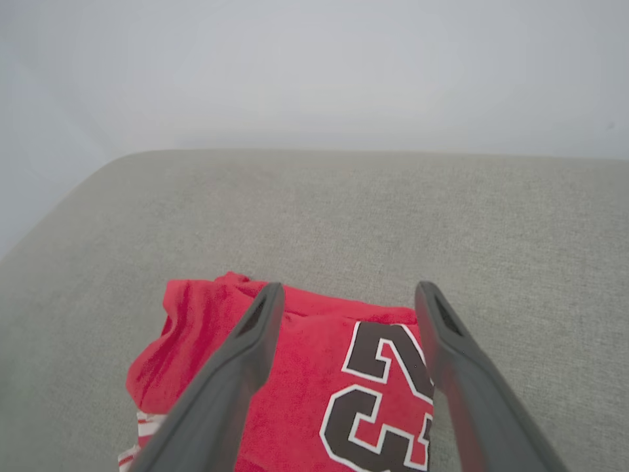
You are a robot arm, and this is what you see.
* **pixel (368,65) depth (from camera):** 49.8 cm
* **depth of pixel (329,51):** 50.5 cm
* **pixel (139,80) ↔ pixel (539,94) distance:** 74.0 cm
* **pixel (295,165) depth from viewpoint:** 46.4 cm
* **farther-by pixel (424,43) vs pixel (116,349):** 10.5 cm
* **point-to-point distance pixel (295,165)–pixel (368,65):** 20.2 cm
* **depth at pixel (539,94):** 43.3 cm
